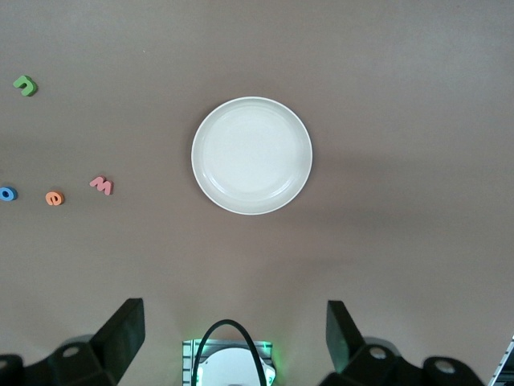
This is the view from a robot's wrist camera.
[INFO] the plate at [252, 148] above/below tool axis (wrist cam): Up: 94 millimetres
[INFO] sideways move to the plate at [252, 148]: Right: 4 millimetres
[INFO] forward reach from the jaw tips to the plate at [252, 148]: 373 millimetres
